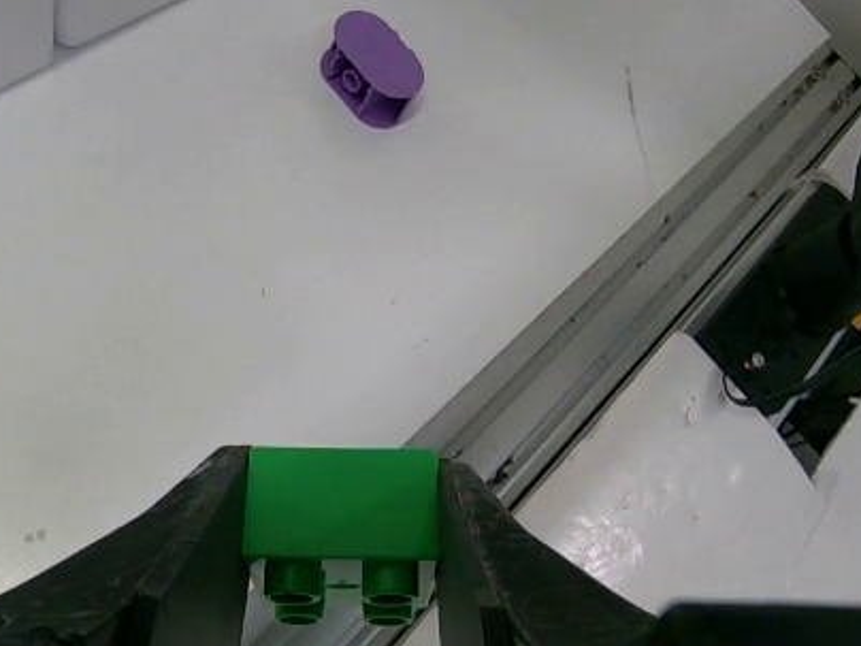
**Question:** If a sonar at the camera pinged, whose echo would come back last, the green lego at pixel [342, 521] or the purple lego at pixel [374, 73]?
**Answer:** the purple lego

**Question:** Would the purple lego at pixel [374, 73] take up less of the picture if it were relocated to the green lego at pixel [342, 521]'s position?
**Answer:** no

